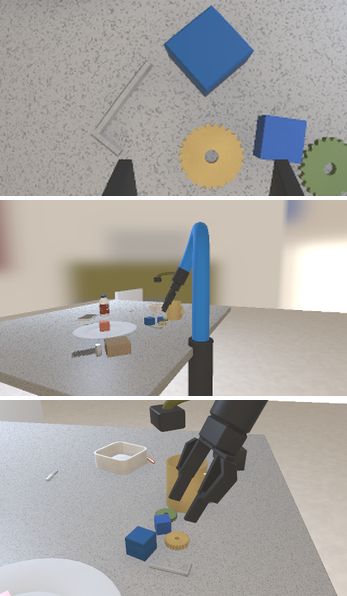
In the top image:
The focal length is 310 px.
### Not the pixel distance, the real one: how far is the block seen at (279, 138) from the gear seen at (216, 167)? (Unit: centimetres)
4.5

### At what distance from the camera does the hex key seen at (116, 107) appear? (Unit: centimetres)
20.4

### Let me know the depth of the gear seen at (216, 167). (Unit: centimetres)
19.1

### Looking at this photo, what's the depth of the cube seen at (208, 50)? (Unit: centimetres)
17.1

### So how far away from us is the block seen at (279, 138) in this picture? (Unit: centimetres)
17.3

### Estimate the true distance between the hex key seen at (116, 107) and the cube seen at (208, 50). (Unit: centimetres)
7.3

